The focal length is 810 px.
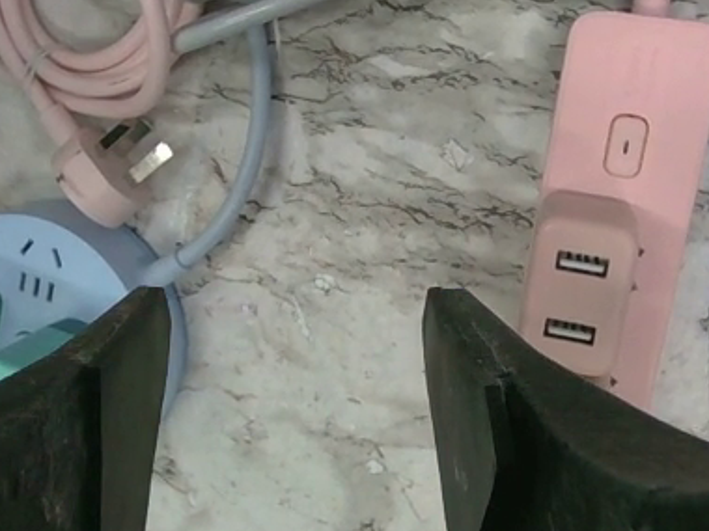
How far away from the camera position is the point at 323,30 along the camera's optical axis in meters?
0.281

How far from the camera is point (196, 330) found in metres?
0.323

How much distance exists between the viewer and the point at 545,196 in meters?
0.245

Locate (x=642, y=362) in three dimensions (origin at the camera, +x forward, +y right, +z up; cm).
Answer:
(25.0, 8.7, -2.9)

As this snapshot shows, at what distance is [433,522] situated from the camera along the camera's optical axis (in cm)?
31.4

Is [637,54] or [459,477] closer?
[459,477]

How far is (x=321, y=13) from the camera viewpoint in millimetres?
280

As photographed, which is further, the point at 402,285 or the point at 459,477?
the point at 402,285

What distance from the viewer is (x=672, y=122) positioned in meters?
0.231

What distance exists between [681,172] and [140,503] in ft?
0.586

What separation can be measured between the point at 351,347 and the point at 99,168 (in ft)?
0.369

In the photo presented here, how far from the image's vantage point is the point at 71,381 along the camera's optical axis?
3.81 inches

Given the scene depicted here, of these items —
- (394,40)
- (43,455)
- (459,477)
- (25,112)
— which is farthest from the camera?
(25,112)

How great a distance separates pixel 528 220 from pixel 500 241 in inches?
0.47

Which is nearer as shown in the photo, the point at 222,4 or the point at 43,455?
the point at 43,455

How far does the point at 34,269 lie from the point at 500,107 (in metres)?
0.181

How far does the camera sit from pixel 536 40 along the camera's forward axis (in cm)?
26.3

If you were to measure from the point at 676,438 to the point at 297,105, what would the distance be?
0.751ft

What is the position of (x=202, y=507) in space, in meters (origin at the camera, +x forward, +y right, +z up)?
(0.342, -0.063, -0.100)

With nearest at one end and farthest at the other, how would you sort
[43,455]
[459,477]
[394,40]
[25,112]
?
[43,455] < [459,477] < [394,40] < [25,112]

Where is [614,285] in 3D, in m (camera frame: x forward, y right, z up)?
(0.202, 0.064, -0.005)

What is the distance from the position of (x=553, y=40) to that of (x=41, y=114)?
18.6 cm

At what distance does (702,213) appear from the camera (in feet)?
0.859
